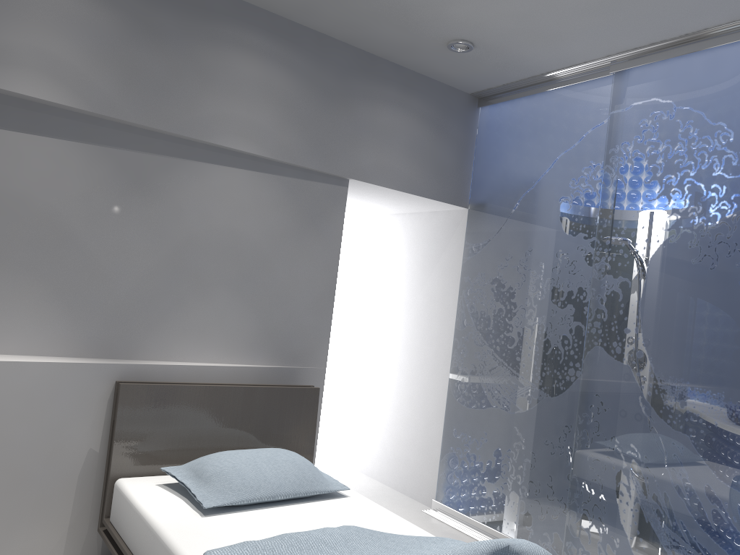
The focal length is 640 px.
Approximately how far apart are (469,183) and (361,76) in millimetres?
1055

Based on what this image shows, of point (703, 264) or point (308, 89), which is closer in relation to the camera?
point (703, 264)

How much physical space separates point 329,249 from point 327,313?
37 centimetres

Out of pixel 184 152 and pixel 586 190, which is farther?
pixel 586 190

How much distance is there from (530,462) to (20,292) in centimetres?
273

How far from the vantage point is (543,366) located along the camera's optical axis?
360cm

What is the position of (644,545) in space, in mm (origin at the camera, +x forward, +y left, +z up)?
(2979, -1278, -1248)

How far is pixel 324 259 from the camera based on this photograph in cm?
365

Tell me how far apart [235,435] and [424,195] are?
6.13ft

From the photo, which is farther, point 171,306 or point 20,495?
point 171,306

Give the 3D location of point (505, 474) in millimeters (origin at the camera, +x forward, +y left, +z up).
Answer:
(3729, -788, -1146)

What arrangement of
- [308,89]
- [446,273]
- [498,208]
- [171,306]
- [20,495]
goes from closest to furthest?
1. [20,495]
2. [171,306]
3. [308,89]
4. [498,208]
5. [446,273]

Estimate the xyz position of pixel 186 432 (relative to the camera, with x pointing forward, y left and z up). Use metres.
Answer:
(2.99, 0.85, -0.72)

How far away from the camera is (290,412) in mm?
3309

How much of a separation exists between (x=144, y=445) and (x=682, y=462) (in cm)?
242

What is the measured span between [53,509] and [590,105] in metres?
3.33

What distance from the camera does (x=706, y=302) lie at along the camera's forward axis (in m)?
2.88

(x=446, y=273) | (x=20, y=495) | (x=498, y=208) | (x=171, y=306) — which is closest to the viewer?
(x=20, y=495)

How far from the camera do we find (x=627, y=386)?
3144 millimetres

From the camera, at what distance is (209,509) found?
8.30 ft

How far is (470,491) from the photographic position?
3.93 meters

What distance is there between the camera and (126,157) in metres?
3.01

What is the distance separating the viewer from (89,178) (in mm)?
2920
